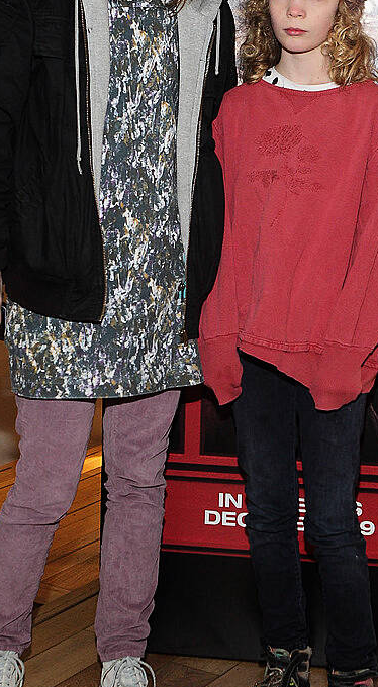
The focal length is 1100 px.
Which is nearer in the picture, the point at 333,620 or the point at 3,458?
the point at 333,620

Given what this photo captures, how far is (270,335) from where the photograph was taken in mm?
1774

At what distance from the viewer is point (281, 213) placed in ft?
5.80

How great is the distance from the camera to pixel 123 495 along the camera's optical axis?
192 centimetres

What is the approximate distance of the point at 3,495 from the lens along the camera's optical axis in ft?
11.0

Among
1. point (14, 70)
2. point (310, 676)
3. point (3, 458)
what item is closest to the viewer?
point (14, 70)

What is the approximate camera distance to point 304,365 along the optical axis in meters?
1.77

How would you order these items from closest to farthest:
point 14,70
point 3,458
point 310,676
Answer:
point 14,70
point 310,676
point 3,458

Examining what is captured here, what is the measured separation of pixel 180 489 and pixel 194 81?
0.82m

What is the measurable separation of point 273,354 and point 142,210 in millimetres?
313

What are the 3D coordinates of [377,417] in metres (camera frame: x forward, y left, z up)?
(2.10, -0.36, -0.14)

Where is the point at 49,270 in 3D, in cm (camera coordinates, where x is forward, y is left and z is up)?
(169, 22, 11)

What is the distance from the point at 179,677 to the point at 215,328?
0.73 m

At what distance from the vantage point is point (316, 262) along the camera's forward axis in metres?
1.76

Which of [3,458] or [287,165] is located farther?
[3,458]

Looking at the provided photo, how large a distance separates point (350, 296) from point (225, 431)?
1.66 ft

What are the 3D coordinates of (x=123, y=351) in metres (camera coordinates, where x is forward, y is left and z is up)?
(1.74, 0.10, -0.01)

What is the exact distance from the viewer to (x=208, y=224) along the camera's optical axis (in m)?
1.82

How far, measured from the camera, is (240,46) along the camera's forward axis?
1.98 metres

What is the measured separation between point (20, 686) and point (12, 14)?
1.11 m

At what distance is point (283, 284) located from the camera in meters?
1.77

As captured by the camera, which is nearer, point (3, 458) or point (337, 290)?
point (337, 290)

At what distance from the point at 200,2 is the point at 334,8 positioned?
0.22m
